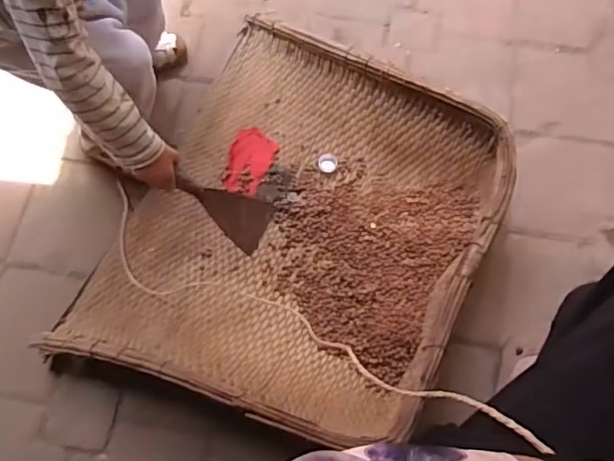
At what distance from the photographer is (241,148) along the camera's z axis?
1.023 metres

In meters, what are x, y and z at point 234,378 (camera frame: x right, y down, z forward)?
(-0.101, 0.207, 0.798)

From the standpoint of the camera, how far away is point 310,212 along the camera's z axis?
38.47 inches

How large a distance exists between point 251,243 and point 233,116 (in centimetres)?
29.5

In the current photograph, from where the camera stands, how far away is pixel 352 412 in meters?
0.809

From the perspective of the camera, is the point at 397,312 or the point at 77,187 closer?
the point at 397,312

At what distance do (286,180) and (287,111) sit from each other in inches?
5.73

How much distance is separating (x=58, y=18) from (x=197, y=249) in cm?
43.1

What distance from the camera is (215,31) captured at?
1.166 meters

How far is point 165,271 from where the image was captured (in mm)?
927

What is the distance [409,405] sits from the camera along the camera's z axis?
74.9 cm

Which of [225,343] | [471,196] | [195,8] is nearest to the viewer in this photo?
[225,343]

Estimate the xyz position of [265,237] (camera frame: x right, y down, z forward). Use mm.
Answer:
(-69, 12, 957)

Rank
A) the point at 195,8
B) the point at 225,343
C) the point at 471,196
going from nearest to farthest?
the point at 225,343 < the point at 471,196 < the point at 195,8

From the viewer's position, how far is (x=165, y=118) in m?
1.053

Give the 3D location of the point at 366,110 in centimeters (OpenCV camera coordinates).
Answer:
(10.4, -21.2, 100.9)

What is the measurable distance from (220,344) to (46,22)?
0.489m

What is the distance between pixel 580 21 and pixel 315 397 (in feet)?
3.356

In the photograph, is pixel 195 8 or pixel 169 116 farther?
pixel 195 8

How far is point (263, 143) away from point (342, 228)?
216 mm

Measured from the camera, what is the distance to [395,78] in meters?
0.935

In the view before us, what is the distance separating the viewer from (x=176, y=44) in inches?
43.28

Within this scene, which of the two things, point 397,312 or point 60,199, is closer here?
point 397,312
